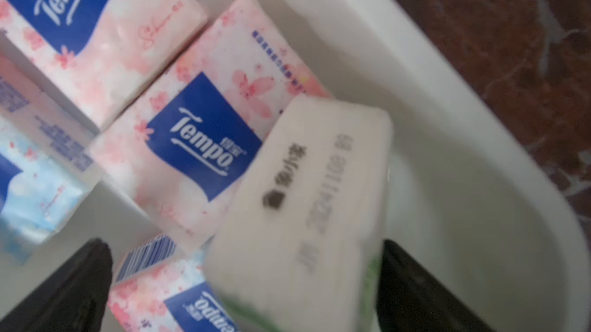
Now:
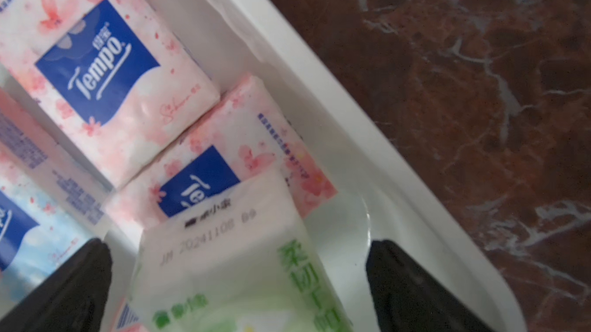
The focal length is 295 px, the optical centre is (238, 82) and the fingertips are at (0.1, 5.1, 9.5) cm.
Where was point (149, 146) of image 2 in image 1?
[130, 77]
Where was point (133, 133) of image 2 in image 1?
[111, 61]
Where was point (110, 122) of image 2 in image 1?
[85, 50]
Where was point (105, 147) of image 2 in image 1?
[82, 80]
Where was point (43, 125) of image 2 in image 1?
[24, 71]
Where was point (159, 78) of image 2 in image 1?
out of view
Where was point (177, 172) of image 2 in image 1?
[164, 105]
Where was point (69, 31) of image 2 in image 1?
out of view
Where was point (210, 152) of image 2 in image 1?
[199, 80]
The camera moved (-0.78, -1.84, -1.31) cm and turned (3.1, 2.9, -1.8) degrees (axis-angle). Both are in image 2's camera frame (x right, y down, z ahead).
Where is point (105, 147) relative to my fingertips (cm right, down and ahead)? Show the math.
Same point in image 1: (82, 80)
Lens distortion: small
With the camera's turn undone = (82, 80) rotated by (-3.1, -2.9, 1.8) degrees = (62, 91)
Disparity in y = 91 - 147 = -56 px
Pixels from centre = 91 - 82 = 9 px
Depth = (focal length · move down - pixels from centre · move ahead) / disparity = (295 · (-1.84) - 9 · (-1.31)) / (-56) = (-542.8 - (-11.79)) / (-56) = -531.01 / (-56) = 9.5 cm
Right of the camera = (x - centre x) · depth / focal length = (105 - 238) · 9.5 / 295 = -4.3 cm
Down from the camera = (y - centre y) · depth / focal length = (147 - 82) · 9.5 / 295 = 2.1 cm
Offset = (right, down, depth) - fingertips = (-4.3, 2.1, 9.5) - (0.1, 5.1, 9.5) = (-4.4, -3.0, 0.0) cm
Between the fingers? no
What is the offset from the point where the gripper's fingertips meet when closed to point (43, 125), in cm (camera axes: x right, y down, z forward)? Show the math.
Same point in image 1: (24, 71)
Lens distortion: small
With the camera's turn undone = (24, 71) rotated by (-3.1, -2.9, 1.8) degrees = (1, 80)
Disparity in y = 80 - 125 = -45 px
Pixels from centre = 80 - 82 = -2 px
Depth = (focal length · move down - pixels from centre · move ahead) / disparity = (295 · (-1.84) - (-2) · (-1.31)) / (-45) = (-542.8 - 2.62) / (-45) = -545.42 / (-45) = 12.1 cm
Right of the camera = (x - centre x) · depth / focal length = (43 - 238) · 12.1 / 295 = -8.0 cm
Down from the camera = (y - centre y) · depth / focal length = (125 - 82) · 12.1 / 295 = 1.8 cm
Offset = (right, down, depth) - fingertips = (-8.0, 1.8, 12.1) - (0.1, 5.1, 9.5) = (-8.1, -3.3, 2.6) cm
Between the fingers? no
